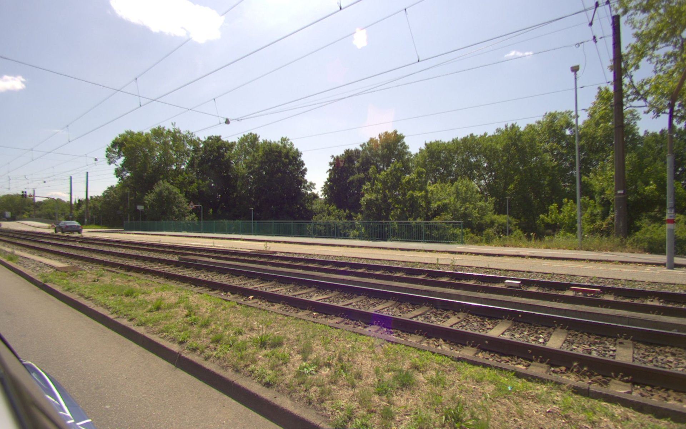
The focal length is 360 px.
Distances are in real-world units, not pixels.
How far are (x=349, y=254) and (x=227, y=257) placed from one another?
5234 mm

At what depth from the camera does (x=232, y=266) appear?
1103cm

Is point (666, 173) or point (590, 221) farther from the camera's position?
point (590, 221)

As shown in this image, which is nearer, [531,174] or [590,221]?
[590,221]

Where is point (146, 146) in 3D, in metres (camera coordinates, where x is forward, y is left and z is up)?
(56.43, 30.26, 10.23)

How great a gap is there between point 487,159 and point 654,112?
191 ft

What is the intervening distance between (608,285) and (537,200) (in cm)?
6751

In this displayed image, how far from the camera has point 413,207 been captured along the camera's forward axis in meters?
26.8

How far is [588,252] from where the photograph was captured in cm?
1551

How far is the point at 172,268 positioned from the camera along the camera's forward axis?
1133cm

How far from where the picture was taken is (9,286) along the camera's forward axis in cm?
800

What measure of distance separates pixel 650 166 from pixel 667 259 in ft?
22.7

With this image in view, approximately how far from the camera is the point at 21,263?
37.7ft

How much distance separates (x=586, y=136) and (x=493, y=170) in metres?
17.8

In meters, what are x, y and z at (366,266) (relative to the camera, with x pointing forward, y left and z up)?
(10.87, -0.87, -1.57)

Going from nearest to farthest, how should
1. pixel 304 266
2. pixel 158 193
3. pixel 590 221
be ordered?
pixel 304 266, pixel 590 221, pixel 158 193

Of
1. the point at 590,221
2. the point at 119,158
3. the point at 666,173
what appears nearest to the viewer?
the point at 666,173

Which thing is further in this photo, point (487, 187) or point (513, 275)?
point (487, 187)

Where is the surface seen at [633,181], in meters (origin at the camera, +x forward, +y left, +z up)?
(17.55, -14.57, 1.50)

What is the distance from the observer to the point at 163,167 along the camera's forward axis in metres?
60.5

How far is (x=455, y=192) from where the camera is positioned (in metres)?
46.1

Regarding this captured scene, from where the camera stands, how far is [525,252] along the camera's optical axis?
16049 millimetres

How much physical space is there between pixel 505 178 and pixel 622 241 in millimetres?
53172
